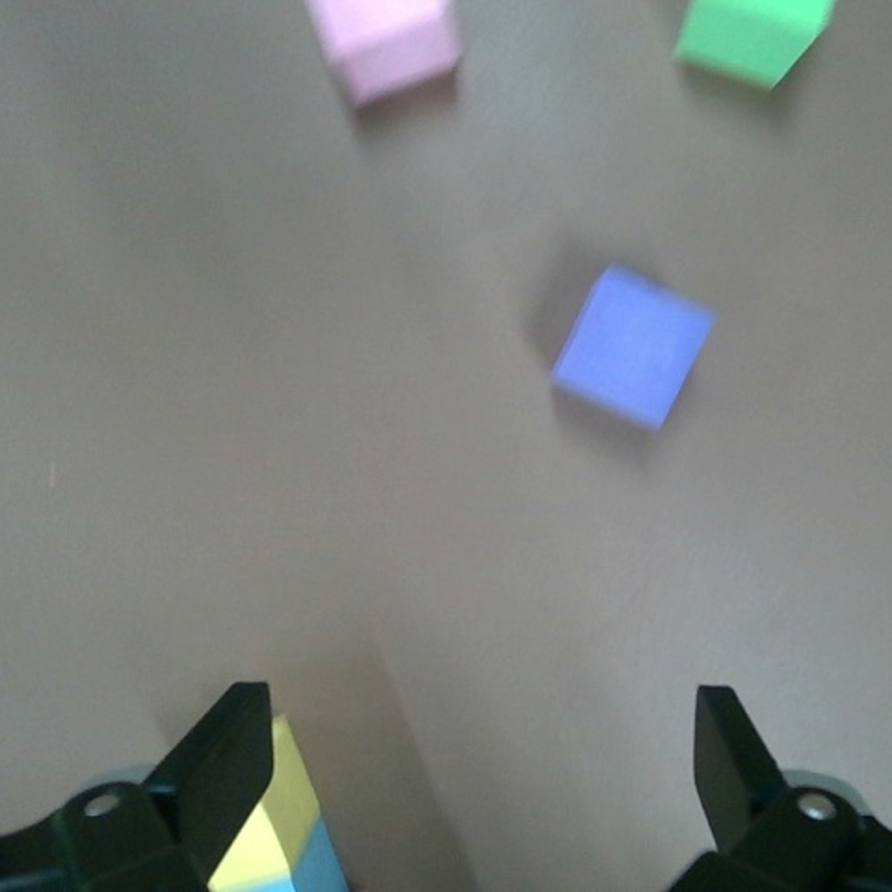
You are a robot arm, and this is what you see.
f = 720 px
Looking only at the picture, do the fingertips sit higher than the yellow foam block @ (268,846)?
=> Yes.
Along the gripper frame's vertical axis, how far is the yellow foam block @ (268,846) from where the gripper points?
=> 169 millimeters down.
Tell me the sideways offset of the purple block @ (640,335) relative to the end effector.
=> 65 millimeters to the right.
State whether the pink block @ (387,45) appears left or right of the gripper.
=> Left.
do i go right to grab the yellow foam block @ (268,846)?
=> No.
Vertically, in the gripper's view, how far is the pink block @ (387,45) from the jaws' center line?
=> 246 millimeters up.
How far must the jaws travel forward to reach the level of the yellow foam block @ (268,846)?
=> 209 millimeters.
